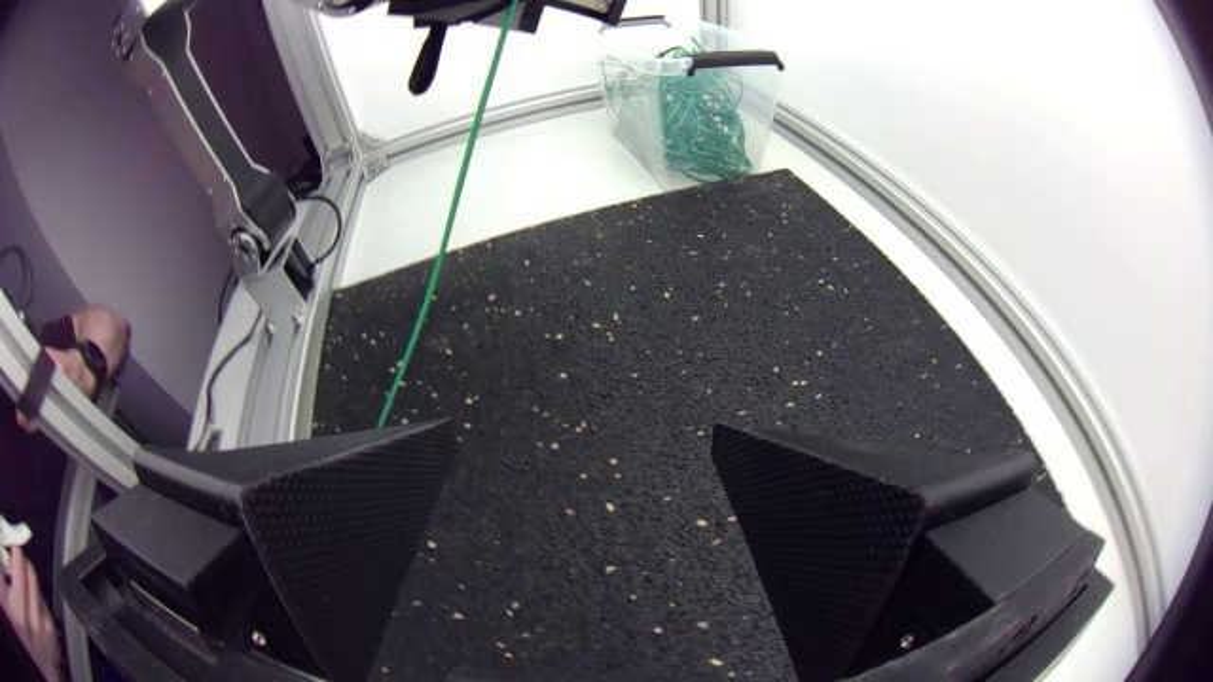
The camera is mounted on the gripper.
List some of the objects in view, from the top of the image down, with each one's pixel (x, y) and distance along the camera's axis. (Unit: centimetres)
clear plastic bin: [694, 105]; 41.7 cm
black speckled rubber mat: [582, 527]; 24.9 cm

